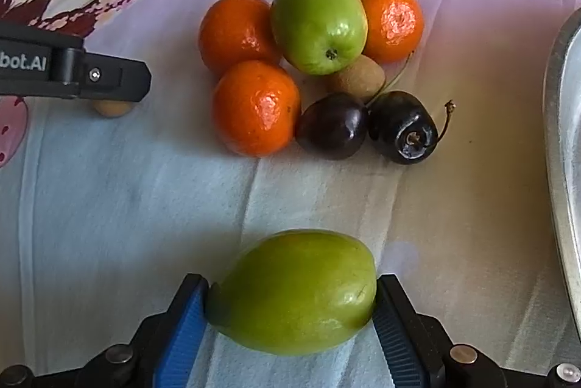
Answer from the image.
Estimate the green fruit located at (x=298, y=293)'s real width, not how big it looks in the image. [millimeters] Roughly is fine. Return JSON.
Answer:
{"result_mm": 49}
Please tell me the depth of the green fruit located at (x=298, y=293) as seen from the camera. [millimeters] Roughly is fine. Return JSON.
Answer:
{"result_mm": 99}
